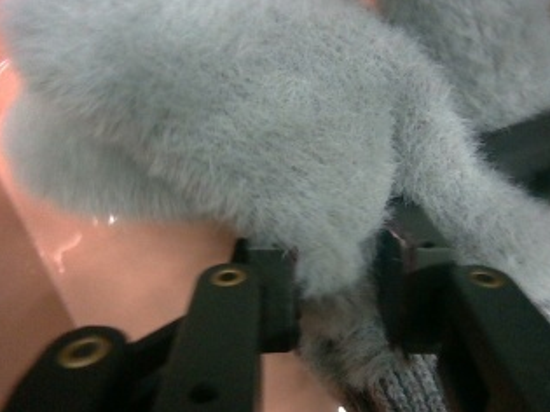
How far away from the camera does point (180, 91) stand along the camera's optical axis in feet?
0.263

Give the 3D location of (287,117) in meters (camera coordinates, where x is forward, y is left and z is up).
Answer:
(0.082, -0.003, 0.019)

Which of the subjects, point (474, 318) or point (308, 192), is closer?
point (474, 318)

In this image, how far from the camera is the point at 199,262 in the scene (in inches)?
6.01

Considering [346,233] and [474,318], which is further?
[346,233]

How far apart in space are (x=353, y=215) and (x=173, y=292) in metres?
0.093

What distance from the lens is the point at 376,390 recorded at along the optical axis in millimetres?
93

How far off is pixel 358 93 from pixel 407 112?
14mm

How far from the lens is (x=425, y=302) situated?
76 mm

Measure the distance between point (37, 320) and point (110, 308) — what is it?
0.082 ft

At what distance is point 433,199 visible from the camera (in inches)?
3.52

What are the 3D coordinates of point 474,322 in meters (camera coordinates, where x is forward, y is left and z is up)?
(0.059, -0.032, -0.019)

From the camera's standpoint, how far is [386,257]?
8.4cm

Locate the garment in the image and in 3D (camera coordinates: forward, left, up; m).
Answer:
(234, 128), at (0.081, 0.008, 0.016)

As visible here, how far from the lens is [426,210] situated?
0.089 metres

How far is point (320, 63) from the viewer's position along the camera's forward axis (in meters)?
0.084

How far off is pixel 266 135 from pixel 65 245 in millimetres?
118

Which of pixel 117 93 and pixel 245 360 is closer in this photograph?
pixel 245 360
